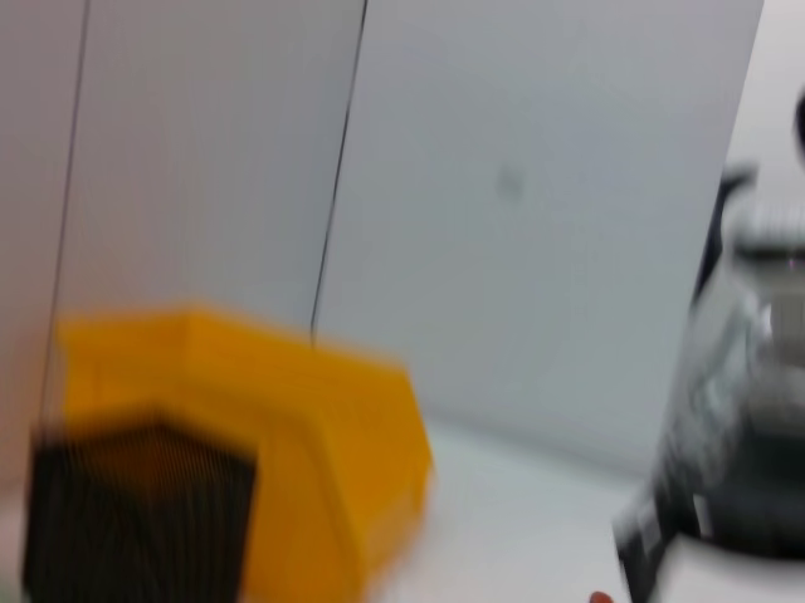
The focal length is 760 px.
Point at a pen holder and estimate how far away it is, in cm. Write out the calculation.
Location: (138, 504)
Endpoints: (28, 511), (250, 511)
Apparent span = 250 - 28 = 222 px
True span ≈ 9.6 cm
Depth = focal length × true span / apparent span = 760 × 9.6 / 222 = 32.9 cm
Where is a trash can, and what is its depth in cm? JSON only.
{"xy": [277, 426], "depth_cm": 43.0}
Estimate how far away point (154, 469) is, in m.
0.397
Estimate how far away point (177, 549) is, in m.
0.329
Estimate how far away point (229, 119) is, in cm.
65.8
